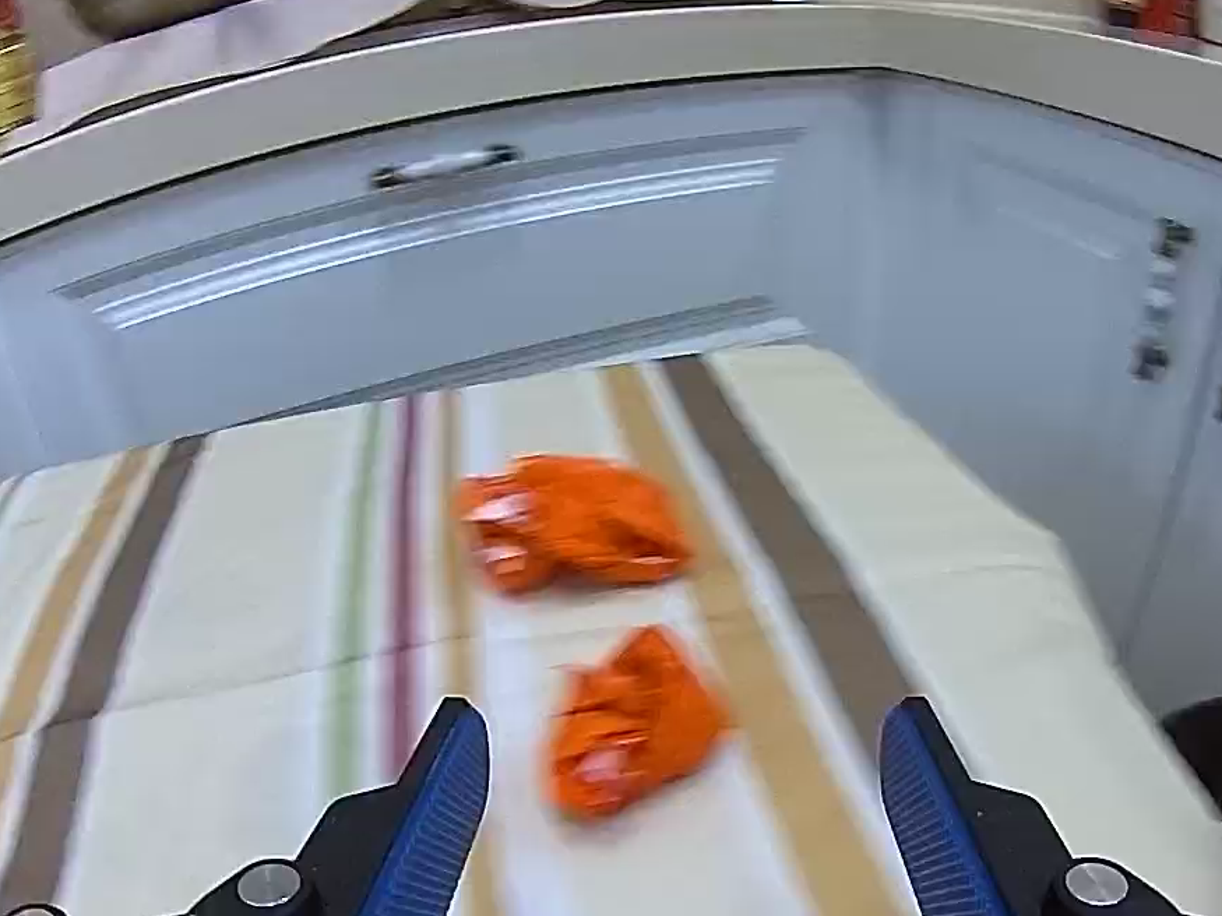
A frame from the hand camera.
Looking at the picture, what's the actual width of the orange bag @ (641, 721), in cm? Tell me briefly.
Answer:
About 4.8 centimetres, judging by the image.
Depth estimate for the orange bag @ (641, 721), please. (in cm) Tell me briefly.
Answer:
The depth is 22.8 centimetres.
